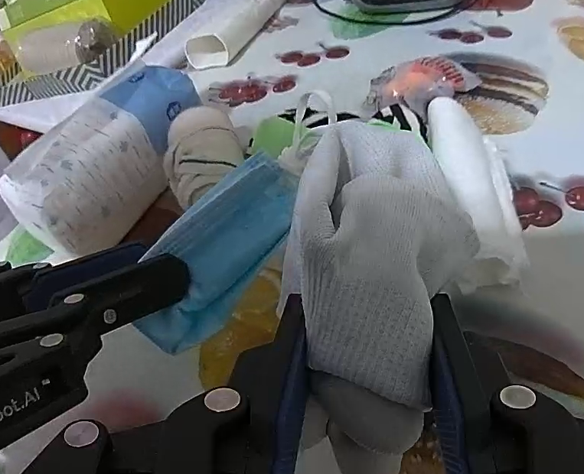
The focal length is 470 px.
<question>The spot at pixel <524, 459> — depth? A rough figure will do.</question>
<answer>6 cm</answer>
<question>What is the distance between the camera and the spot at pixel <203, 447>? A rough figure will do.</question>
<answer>7 cm</answer>
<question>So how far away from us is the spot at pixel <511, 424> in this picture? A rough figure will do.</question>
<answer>7 cm</answer>
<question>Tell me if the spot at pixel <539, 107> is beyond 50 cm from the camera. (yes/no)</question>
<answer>no</answer>
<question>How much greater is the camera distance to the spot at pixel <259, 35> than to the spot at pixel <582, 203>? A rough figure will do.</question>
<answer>25 cm</answer>
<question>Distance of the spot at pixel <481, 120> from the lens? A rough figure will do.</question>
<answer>27 cm</answer>
